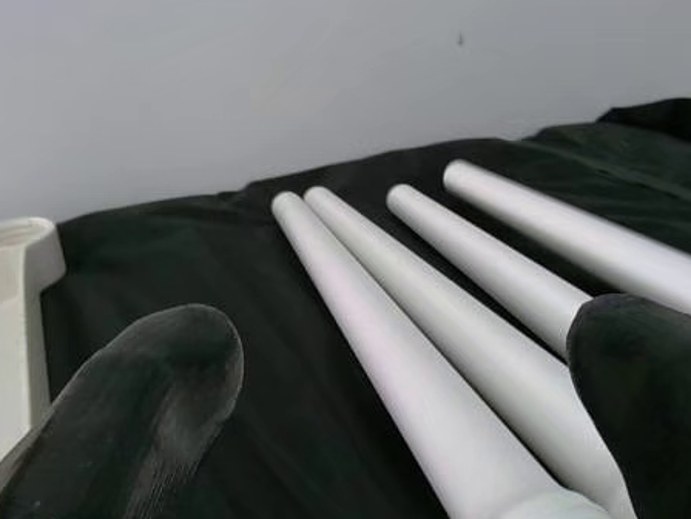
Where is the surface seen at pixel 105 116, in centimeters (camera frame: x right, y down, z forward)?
(-19.2, -11.4, 50.9)

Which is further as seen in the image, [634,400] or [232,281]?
[232,281]

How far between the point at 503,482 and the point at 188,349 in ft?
0.53

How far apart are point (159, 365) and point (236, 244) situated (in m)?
0.39

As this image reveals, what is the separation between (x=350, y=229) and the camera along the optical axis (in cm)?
43.8

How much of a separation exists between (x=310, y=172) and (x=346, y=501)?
399 millimetres

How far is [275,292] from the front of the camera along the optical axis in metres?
0.39

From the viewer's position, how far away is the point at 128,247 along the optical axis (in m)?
0.46

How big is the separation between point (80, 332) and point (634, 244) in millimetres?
328

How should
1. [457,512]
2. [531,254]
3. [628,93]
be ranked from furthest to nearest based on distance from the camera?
1. [628,93]
2. [531,254]
3. [457,512]

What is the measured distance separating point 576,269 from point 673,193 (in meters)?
0.20

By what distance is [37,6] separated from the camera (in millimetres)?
464

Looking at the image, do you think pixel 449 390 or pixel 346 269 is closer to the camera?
pixel 449 390

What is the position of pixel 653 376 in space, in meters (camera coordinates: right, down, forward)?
(0.037, 0.014, 0.075)

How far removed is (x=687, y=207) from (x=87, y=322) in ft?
1.48

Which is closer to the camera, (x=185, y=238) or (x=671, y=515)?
(x=671, y=515)

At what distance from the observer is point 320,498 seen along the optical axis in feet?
0.80

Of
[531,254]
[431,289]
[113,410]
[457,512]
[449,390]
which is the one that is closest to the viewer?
[113,410]

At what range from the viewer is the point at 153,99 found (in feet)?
1.71

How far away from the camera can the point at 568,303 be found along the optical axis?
1.062 ft

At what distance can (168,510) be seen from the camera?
71mm

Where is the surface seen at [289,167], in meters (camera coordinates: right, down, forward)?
(-0.053, -0.086, 0.598)

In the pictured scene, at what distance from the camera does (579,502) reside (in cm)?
19.4
